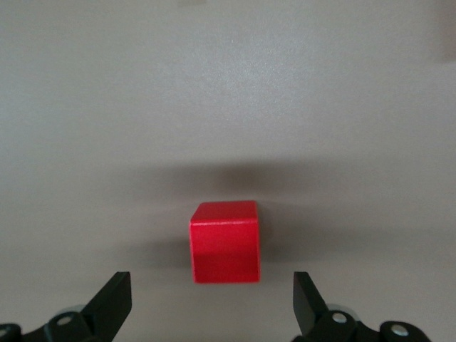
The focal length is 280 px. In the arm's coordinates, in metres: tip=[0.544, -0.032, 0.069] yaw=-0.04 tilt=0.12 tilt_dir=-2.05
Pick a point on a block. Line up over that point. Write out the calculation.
Block: at (224, 243)
Going straight down, the gripper lands at: (218, 251)
Offset right in the picture ≈ 0.005 m
Offset up in the picture ≈ 0.006 m
Picture right, in the arm's axes = (cos(yaw), sin(yaw)) = (cos(-0.04), sin(-0.04)) = (0.999, -0.040)
Picture up, in the arm's axes = (-sin(yaw), cos(yaw)) = (0.040, 0.999)
Move = offset right × picture right + offset up × picture up = 0.005 × (0.999, -0.040) + 0.006 × (0.040, 0.999) = (0.005, 0.006) m
Goal = tip + move = (0.544, -0.032) + (0.005, 0.006) = (0.549, -0.026) m
Length of the move = √(0.005² + 0.006²) = 0.008 m
Lined up before moving (within 0.02 m)? 0.008 < 0.02, so yes
